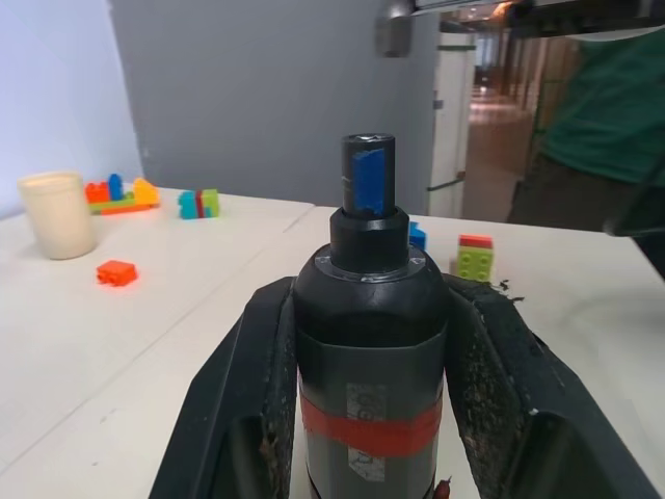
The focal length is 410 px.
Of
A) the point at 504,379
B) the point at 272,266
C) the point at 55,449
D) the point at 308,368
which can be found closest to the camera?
the point at 504,379

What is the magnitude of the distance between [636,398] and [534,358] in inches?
9.95

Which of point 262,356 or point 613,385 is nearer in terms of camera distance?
point 262,356

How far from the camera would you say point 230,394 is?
0.202 ft

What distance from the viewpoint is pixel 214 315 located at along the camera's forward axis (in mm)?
349

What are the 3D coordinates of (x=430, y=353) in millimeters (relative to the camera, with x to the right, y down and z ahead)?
(20, 20, 81)

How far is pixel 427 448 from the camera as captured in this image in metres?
0.094

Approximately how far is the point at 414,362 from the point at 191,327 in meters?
0.287

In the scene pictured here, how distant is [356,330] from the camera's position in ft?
0.253

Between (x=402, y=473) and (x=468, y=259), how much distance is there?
309 mm

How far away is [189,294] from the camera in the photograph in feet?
1.246

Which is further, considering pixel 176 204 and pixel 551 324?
pixel 176 204

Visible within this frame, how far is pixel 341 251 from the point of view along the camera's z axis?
0.081 m

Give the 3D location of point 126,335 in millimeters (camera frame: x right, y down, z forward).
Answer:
(-164, 65, 325)

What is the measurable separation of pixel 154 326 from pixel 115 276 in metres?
0.096

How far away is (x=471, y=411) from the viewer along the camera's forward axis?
0.075 m

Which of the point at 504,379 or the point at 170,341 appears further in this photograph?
the point at 170,341

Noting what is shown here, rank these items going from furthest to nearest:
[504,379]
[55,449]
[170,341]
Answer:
[170,341], [55,449], [504,379]

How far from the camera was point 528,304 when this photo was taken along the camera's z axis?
0.351m

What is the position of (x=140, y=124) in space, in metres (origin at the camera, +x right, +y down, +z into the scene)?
(-0.371, -0.252, 0.789)

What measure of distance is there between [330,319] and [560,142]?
978 mm

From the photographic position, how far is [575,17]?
0.166 metres

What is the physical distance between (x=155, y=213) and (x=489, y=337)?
0.605 metres
